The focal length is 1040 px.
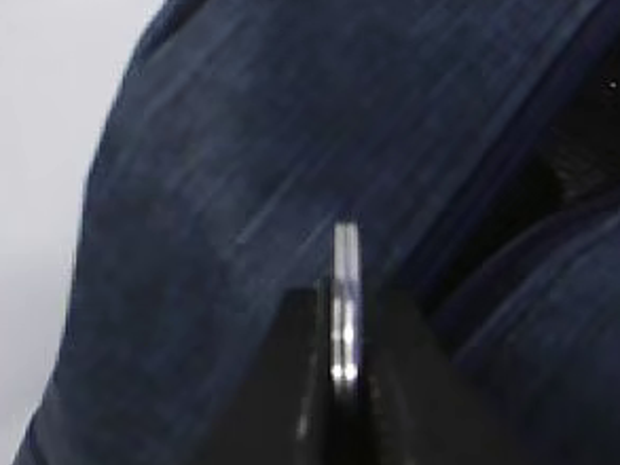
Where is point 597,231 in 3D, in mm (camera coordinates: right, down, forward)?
(45, 0, 161)

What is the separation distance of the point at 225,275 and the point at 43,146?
237 mm

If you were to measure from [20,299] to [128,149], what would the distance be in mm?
193

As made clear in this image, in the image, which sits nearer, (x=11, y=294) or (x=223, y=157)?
(x=223, y=157)

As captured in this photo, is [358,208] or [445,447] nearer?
[445,447]

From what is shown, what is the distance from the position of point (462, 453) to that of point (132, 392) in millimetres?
96

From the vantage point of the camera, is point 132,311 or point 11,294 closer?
point 132,311

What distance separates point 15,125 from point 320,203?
250 mm

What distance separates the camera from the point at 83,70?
39.5 centimetres

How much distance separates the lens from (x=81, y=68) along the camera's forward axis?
39.6cm

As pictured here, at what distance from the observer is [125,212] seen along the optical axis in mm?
163

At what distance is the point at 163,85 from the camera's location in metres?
0.167

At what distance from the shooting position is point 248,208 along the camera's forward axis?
0.518ft

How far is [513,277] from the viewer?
15.5 centimetres

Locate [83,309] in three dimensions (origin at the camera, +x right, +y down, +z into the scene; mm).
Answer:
(-37, 12, 172)

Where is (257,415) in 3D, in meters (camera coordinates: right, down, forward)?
(-0.004, 0.015, 0.090)

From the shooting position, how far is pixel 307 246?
15.5 cm

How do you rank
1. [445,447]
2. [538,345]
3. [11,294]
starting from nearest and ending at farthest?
[445,447] → [538,345] → [11,294]

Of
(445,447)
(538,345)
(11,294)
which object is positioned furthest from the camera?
(11,294)

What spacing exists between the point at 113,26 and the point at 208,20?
24.9 centimetres

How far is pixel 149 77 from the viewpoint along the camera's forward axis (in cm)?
16.8

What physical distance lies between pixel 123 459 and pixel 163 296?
0.110ft

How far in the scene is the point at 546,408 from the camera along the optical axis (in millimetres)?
143
